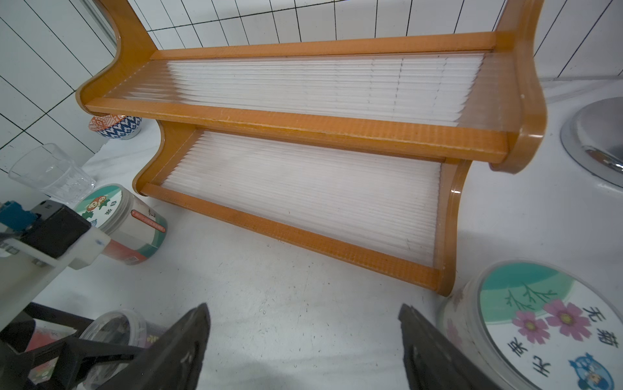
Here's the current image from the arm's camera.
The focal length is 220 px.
In this picture, how far from the camera is the spot at pixel (193, 44)?
Options: 7.6 cm | 56.2 cm | 28.9 cm | 14.9 cm
56.2 cm
In this picture, how far from the camera is the spot at pixel (447, 146)?
Options: 4.4 cm | 14.4 cm | 2.4 cm | 8.0 cm
14.4 cm
In this picture, how far from the camera is the spot at pixel (220, 347)?
Options: 24.8 cm | 41.3 cm
24.8 cm
In this picture, how far from the camera is the spot at pixel (495, 115)?
Options: 67.7 cm | 15.8 cm | 32.7 cm
15.8 cm
In this picture, how far from the camera is the spot at pixel (518, 311)?
Options: 14.5 cm | 30.6 cm
14.5 cm
In this picture, how far from the camera is the spot at pixel (494, 274)?
Options: 16.1 cm | 4.4 cm | 30.6 cm | 8.4 cm
16.1 cm
